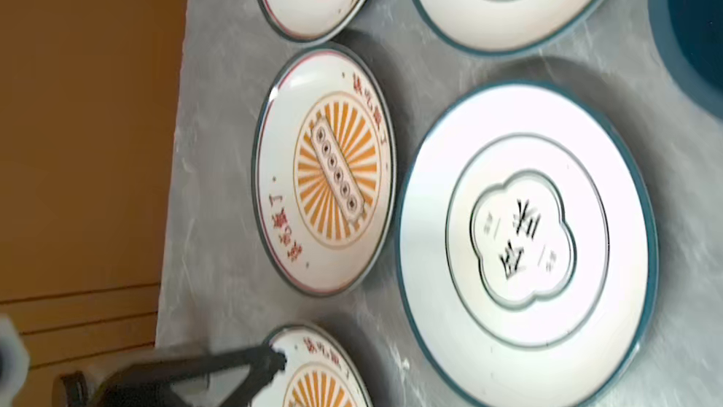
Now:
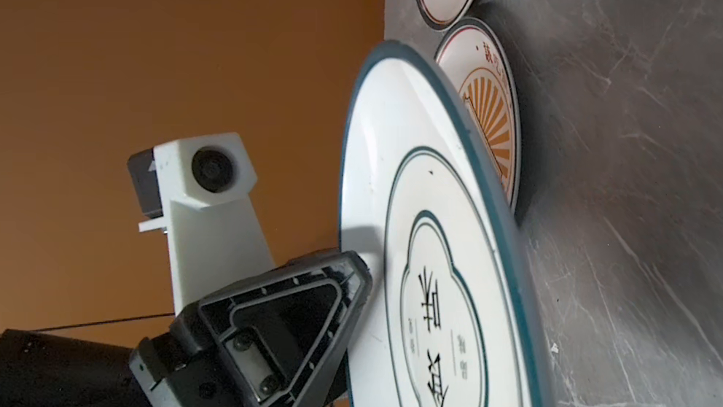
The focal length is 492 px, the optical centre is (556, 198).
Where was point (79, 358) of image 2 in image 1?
moved
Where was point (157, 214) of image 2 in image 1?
moved
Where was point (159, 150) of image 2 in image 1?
moved
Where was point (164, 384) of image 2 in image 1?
moved
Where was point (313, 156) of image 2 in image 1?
[75, 129]
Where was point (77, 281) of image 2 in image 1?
out of view
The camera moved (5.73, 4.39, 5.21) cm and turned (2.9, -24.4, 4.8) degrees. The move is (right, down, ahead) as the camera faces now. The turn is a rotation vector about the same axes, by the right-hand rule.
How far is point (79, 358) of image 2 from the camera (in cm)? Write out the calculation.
Same point in image 1: it moved, so can't triangulate
Depth by eye ≈ 23.8 cm
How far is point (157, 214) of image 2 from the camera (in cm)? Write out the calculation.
Same point in image 1: it moved, so can't triangulate
Depth by eye ≈ 22.9 cm
